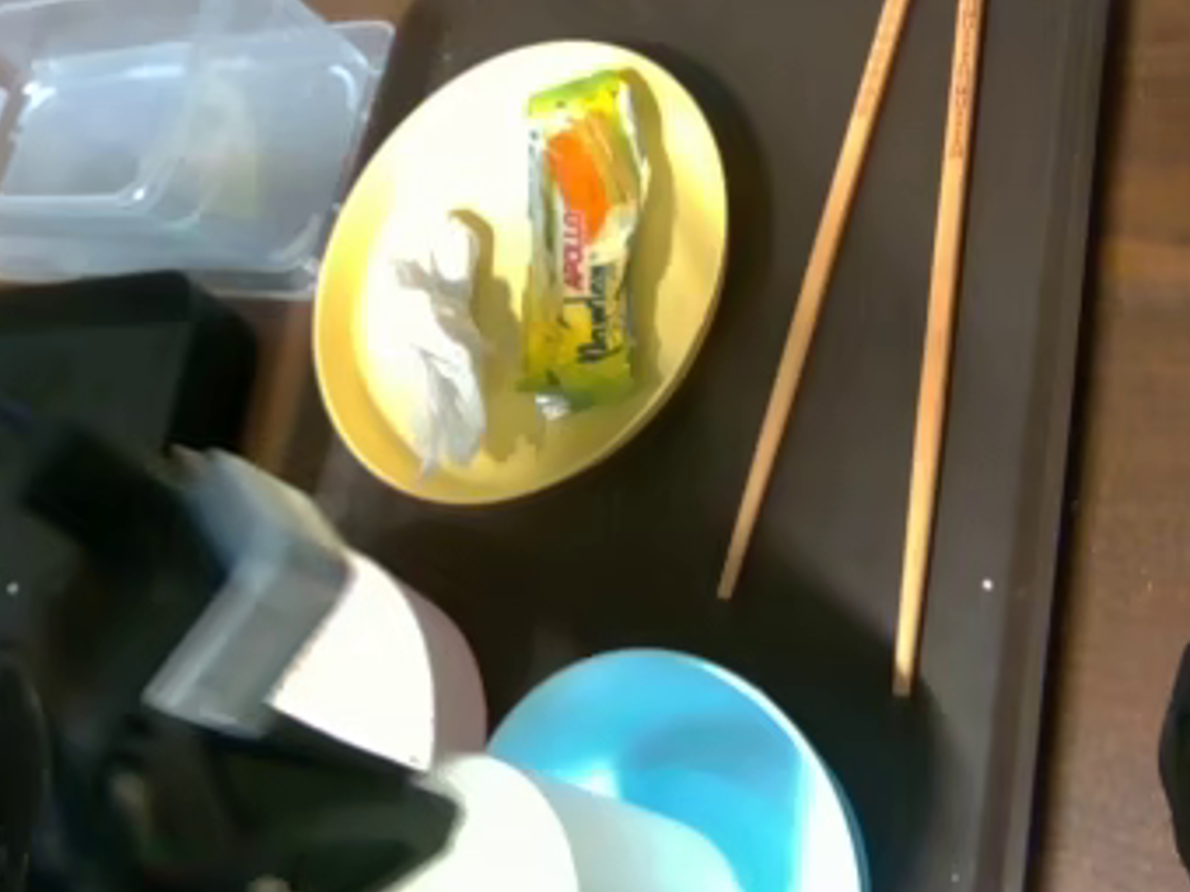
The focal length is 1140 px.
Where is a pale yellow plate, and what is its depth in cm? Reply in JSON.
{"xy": [446, 166], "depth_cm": 47.2}
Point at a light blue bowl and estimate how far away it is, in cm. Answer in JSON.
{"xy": [642, 725], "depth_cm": 32.6}
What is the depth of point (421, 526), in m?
0.43
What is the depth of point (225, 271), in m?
0.51
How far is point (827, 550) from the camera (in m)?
0.34
